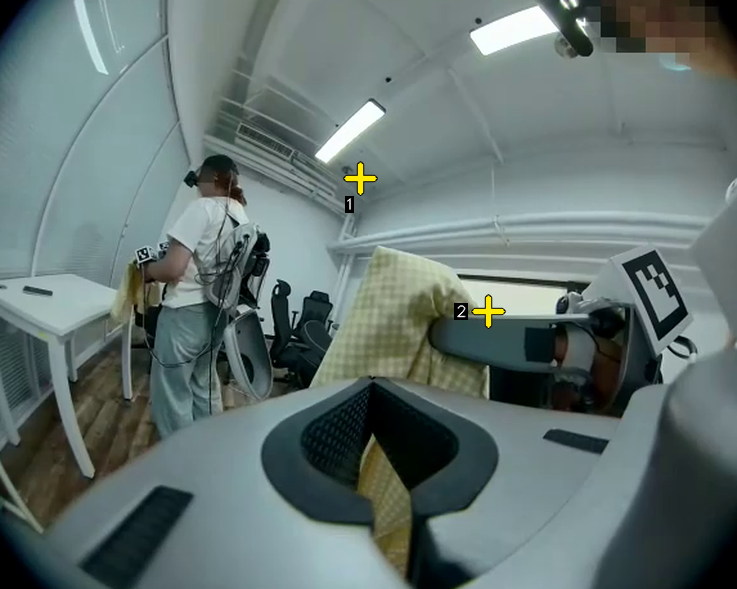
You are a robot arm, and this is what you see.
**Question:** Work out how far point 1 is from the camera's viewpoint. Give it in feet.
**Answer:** 11.9 ft

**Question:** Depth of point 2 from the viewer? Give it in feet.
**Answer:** 7.4 ft

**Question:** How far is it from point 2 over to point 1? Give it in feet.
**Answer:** 11.2 ft

